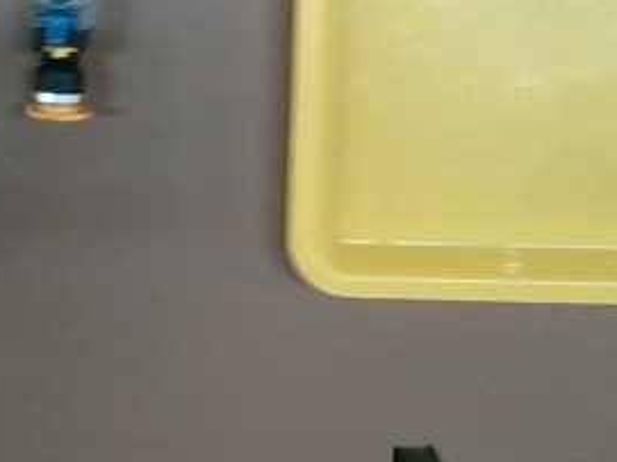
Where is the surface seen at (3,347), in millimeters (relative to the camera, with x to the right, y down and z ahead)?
(-198, 76, 561)

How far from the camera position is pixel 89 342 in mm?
564

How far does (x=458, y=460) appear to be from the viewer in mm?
606

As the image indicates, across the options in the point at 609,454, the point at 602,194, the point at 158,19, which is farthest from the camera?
the point at 609,454

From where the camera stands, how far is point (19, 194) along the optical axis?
1.739ft

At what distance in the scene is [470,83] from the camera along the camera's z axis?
1.731ft

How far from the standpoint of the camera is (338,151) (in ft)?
1.754

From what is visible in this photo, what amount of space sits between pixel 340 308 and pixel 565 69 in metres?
0.197

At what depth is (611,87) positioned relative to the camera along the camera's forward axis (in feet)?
1.755

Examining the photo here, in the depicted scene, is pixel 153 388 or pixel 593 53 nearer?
pixel 593 53

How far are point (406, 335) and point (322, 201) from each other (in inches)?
4.18

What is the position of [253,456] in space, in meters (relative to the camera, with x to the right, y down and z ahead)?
(-0.038, 0.147, 0.596)

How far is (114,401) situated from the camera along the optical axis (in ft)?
1.897

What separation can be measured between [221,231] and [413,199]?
0.118 meters

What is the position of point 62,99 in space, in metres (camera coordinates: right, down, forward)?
(-0.140, -0.075, 0.484)

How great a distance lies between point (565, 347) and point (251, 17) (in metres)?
0.285

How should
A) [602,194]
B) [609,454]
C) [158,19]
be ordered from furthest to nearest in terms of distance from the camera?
1. [609,454]
2. [602,194]
3. [158,19]

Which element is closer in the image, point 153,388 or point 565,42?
point 565,42

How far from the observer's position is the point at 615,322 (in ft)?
1.909

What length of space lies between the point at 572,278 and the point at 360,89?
167 mm

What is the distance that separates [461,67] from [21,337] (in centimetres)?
32.2

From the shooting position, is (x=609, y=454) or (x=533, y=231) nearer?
(x=533, y=231)

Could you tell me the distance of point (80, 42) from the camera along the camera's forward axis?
475 millimetres
